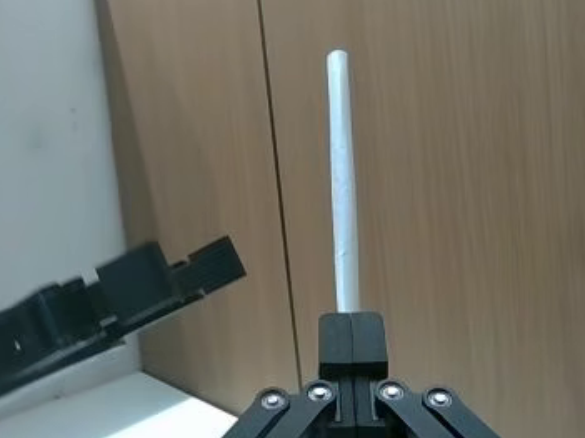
- range to pixel (x=229, y=353): 794 mm
- camera range to pixel (x=47, y=437): 792 mm
- pixel (x=5, y=353) distance to camera: 195 mm
- pixel (x=14, y=159) depth value: 820 mm
